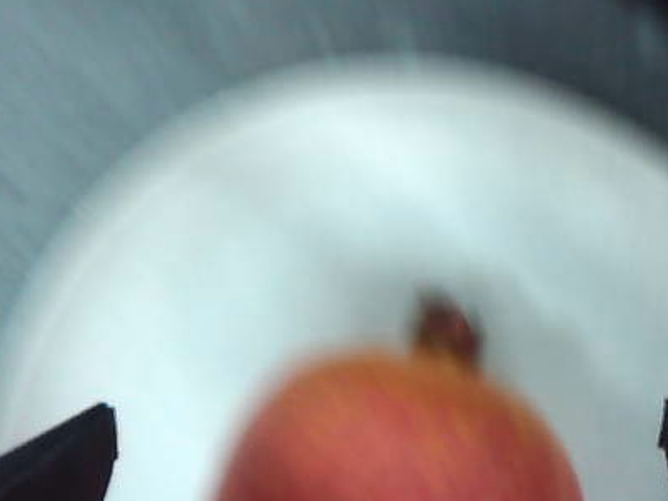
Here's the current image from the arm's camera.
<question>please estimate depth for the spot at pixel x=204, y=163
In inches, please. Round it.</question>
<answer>Approx. 8 inches</answer>
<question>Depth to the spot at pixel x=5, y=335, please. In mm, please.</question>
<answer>Approx. 215 millimeters</answer>
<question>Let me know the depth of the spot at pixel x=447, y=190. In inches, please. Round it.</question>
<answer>Approx. 7 inches</answer>
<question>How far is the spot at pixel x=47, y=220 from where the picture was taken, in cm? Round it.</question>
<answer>Approx. 22 centimeters</answer>
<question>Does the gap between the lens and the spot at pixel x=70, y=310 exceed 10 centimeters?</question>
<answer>Yes</answer>
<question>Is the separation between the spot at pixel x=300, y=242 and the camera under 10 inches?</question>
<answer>Yes</answer>
